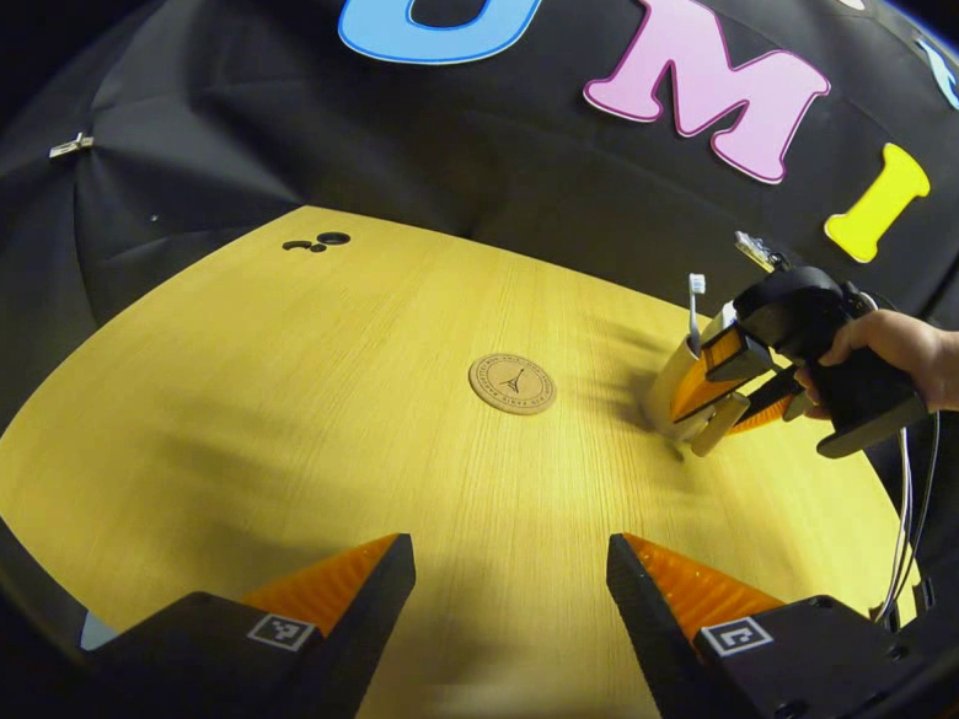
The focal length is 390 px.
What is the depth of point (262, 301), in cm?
36.1
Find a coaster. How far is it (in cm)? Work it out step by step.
Location: (512, 384)
Edges: (471, 367), (555, 401)
Apparent size = √((555 - 471)² + (401 - 367)²) = 91 px
True size ≈ 9.1 cm
Depth = focal length × true size / apparent size = 390 × 9.1 / 91 = 39.0 cm
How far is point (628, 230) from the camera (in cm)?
60.4
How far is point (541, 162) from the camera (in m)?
0.528
